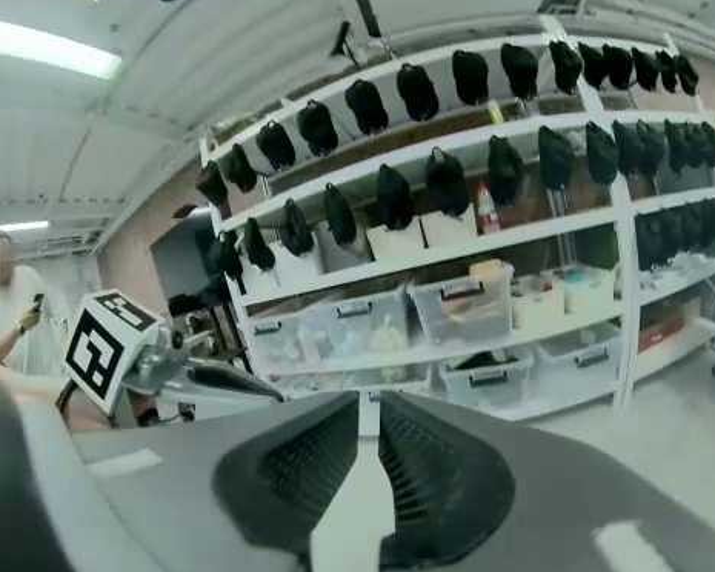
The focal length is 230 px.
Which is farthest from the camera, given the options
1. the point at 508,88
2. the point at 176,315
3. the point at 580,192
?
the point at 176,315

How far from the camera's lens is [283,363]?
47.06 inches

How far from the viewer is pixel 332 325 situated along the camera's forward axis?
1.089m

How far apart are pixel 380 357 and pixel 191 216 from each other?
65.03 inches

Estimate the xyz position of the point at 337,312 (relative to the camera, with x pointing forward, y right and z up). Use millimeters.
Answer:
(1035, -90, -121)

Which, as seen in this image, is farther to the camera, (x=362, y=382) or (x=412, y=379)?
(x=412, y=379)

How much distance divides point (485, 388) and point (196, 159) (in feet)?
9.962

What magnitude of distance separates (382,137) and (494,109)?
0.767m

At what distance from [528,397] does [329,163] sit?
190.3 centimetres

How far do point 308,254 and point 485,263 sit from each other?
763mm

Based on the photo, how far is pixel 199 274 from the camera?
1.603m

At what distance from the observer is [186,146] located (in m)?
1.803

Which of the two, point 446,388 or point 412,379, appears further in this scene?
point 412,379

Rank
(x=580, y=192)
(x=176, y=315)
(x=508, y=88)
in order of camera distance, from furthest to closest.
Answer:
1. (x=176, y=315)
2. (x=580, y=192)
3. (x=508, y=88)

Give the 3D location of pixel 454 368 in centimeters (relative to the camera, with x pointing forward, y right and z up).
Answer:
(113.6, 51.0, -44.2)

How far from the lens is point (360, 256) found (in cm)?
103.2

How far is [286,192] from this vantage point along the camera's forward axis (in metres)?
1.013

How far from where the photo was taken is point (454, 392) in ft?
3.305

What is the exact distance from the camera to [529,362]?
32.69 inches

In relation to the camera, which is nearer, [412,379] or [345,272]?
[345,272]

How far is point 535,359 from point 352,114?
4.994 ft

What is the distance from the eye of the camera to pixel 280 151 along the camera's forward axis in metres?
0.936

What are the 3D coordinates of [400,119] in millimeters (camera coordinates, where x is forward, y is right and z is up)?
(1201, 252, 1014)
